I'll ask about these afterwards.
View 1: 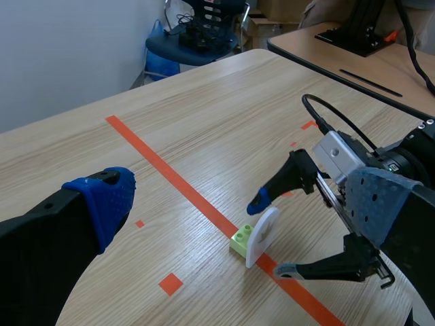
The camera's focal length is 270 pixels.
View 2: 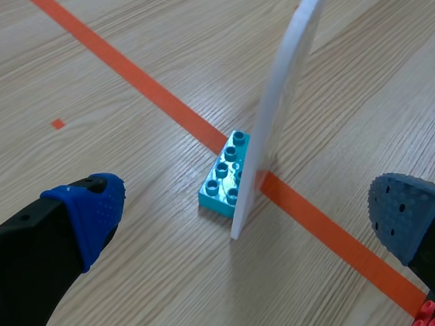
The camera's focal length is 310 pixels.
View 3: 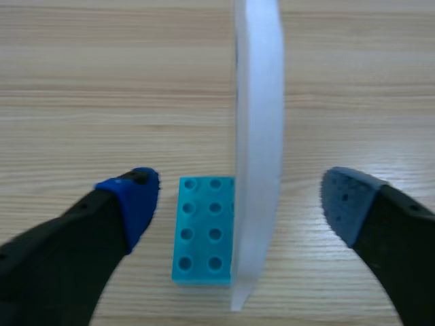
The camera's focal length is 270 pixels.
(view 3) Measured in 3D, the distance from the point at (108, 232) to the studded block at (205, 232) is 7 centimeters.
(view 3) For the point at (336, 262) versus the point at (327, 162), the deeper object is the point at (327, 162).
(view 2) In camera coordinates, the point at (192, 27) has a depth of 35 centimeters.
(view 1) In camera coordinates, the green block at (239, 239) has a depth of 32 centimeters.
